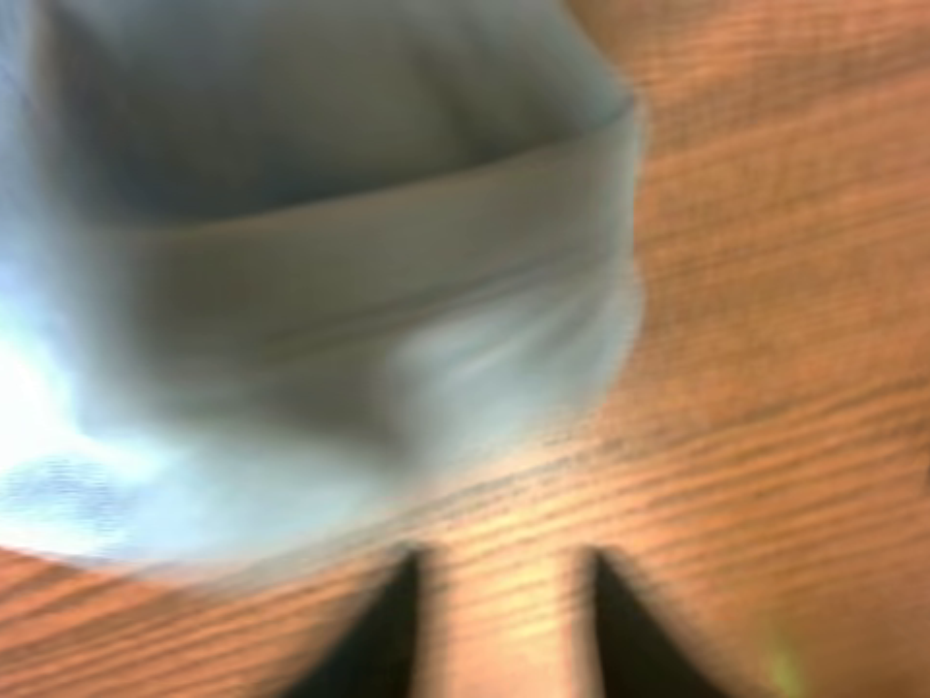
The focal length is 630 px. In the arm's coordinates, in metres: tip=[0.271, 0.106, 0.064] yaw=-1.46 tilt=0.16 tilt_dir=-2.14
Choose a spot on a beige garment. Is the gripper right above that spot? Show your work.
Beige garment: pixel (266, 289)
Spot straight below the gripper: (470, 343)
Error right in the image ≈ -0.046 m
Error up in the image ≈ 0.017 m
Image right, in the arm's axes = (cos(yaw), sin(yaw)) = (cos(-1.46), sin(-1.46)) = (0.111, -0.994)
Image up, in the arm's axes = (-sin(yaw), cos(yaw)) = (0.994, 0.111)
Move = error right × image right + error up × image up = -0.046 × (0.111, -0.994) + 0.017 × (0.994, 0.111) = (0.012, 0.048) m
Goal = tip + move = (0.271, 0.106) + (0.012, 0.048) = (0.283, 0.154) m
Length of the move = √(0.012² + 0.048²) = 0.049 m
Lined up (within 0.02 m)? 0.049 ≥ 0.02, so no
